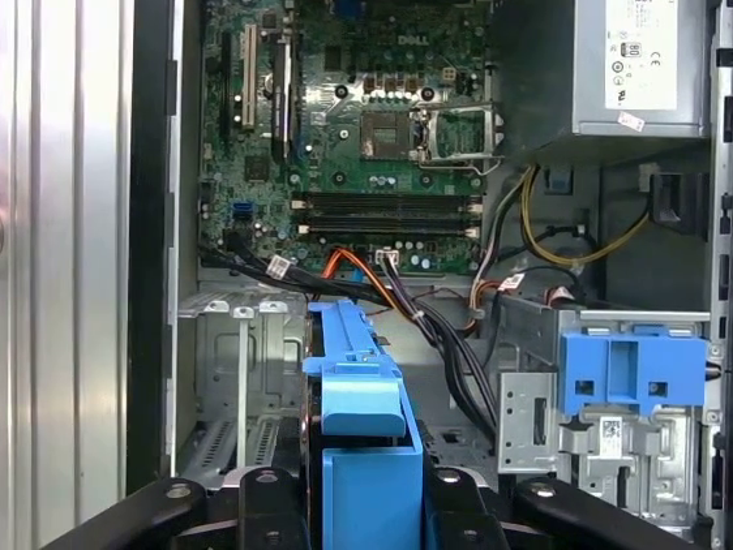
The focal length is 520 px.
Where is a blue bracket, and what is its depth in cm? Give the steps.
Location: (644, 368)
Endpoints: (560, 370), (704, 370)
Apparent size = 704 - 560 = 144 px
Actual size ~ 8.3 cm
Depth = focal length * actual size / apparent size = 520 * 8.3 / 144 = 30.0 cm
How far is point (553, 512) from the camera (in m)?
0.10
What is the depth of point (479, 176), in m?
0.45
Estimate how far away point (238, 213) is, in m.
0.44
